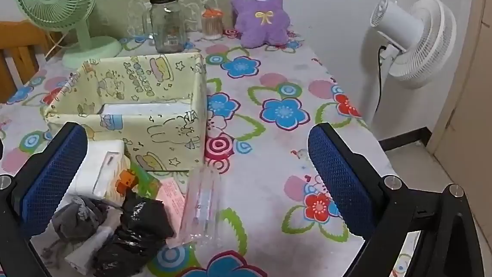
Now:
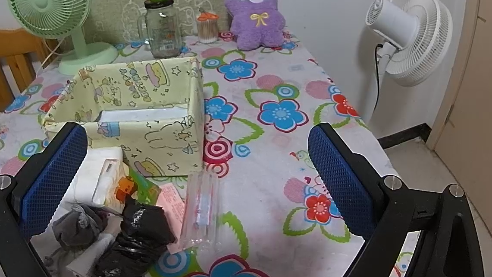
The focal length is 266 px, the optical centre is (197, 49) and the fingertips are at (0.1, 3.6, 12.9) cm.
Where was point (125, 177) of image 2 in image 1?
[126, 170]
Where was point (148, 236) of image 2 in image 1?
[148, 229]
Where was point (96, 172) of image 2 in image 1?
[97, 164]
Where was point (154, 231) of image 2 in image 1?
[153, 225]
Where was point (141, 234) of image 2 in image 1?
[141, 227]
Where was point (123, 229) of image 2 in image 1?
[122, 222]
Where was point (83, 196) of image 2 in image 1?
[84, 188]
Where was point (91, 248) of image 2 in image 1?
[90, 241]
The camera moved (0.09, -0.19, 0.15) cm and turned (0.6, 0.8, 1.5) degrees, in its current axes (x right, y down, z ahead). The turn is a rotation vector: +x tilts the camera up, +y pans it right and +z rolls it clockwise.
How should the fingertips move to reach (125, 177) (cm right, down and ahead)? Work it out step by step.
In image 1: (126, 170)
Lens distortion: too large to triangulate
Depth ≈ 23.9 cm
Right of the camera ≈ -7.3 cm
Down from the camera ≈ 12.9 cm
From the fingertips = (right, down, depth) - fingertips = (-7.3, 12.9, 23.9) - (0.1, 3.6, 12.9) = (-7.4, 9.3, 11.0) cm
Is that point where the fingertips would close? no
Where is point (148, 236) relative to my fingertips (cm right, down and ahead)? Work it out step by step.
In image 1: (148, 229)
Lens distortion: too large to triangulate
Depth ≈ 20.5 cm
Right of the camera ≈ -4.7 cm
Down from the camera ≈ 17.8 cm
From the fingertips = (right, down, depth) - fingertips = (-4.7, 17.8, 20.5) - (0.1, 3.6, 12.9) = (-4.8, 14.2, 7.6) cm
Is that point where the fingertips would close? no
